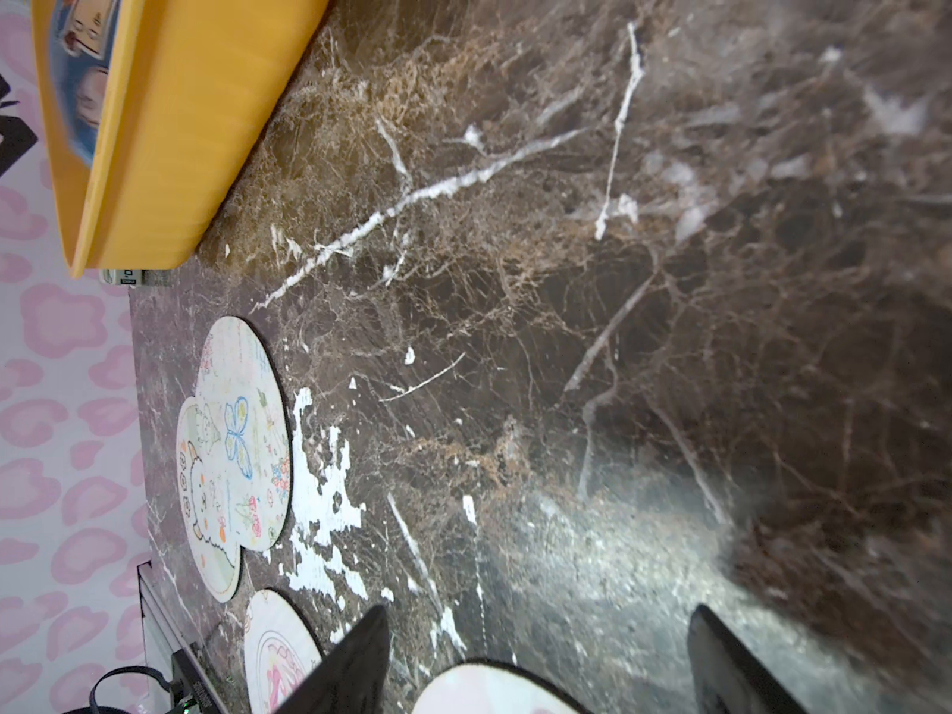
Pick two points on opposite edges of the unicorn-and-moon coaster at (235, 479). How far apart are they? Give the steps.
True size: about 18.4 cm
Opposite edges: (224, 317), (239, 555)
Size in the image = sqrt((239 - 224)^2 + (555 - 317)^2) = 238 px
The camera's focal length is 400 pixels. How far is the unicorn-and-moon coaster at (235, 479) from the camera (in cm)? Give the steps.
Depth = focal length * true size / size in the image = 400 * 18.4 / 238 = 30.9 cm
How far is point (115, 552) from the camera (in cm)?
59.1
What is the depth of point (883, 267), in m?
0.085
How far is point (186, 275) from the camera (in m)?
0.371
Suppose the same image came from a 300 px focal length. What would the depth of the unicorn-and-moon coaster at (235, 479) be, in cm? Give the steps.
Depth = focal length * true size / size in the image = 300 * 18.4 / 238 = 23.2 cm
